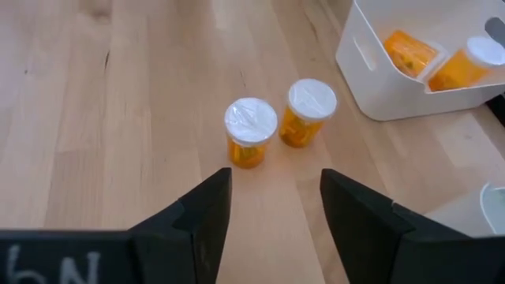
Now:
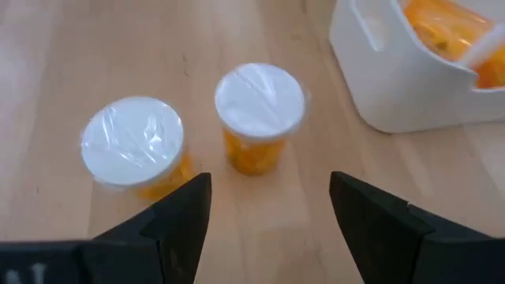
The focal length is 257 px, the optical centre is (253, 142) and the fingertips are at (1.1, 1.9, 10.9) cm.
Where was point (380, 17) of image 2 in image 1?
[371, 45]
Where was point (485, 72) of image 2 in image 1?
[436, 81]
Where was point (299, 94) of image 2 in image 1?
[334, 96]
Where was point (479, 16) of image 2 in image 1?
[431, 48]
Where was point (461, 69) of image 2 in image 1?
[419, 82]
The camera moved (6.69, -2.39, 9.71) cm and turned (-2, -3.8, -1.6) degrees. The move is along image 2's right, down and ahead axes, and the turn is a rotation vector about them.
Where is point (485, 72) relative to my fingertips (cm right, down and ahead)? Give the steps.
Same point in image 1: (436, 81)
Lens distortion: small
With the camera's turn undone = (436, 81) rotated by (2, 3.8, 1.6) degrees = (467, 74)
Shift in x = 467 − 485 = -18 px
Pixels from centre = 467 − 253 = 214 px
Depth = (focal length × move right − pixels from centre × move ahead) ÷ shift = (257 × 6.69 − 214 × 9.71) ÷ (-18) = (1719.33 − 2077.94) ÷ (-18) = -358.61 ÷ (-18) = 19.9 cm
Right of the camera ≈ 18.2 cm
Down from the camera ≈ -5.5 cm
From the fingertips = (right, down, depth) − fingertips = (18.2, -5.5, 19.9) − (1.1, 1.9, 10.9) = (17.1, -7.4, 9.0) cm
Between the fingers? no
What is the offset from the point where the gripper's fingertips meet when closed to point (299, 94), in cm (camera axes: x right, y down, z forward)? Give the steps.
Same point in image 1: (334, 96)
Lens distortion: small
With the camera's turn undone = (334, 96) rotated by (2, 3.8, 1.6) degrees = (355, 88)
Shift in x = 355 − 299 = 56 px
Pixels from centre = 355 − 253 = 102 px
Depth = (focal length × move right − pixels from centre × move ahead) ÷ shift = (257 × 6.69 − 102 × 9.71) ÷ 56 = (1719.33 − 990.42) ÷ 56 = 728.91 ÷ 56 = 13.0 cm
Right of the camera = (x − centre x) × depth ÷ focal length = (299 − 253) × 13.0 ÷ 257 = 2.3 cm
Down from the camera = (y − centre y) × depth ÷ focal length = (94 − 142) × 13.0 ÷ 257 = -2.4 cm
From the fingertips = (right, down, depth) − fingertips = (2.3, -2.4, 13.0) − (1.1, 1.9, 10.9) = (1.2, -4.3, 2.1) cm
Between the fingers? no
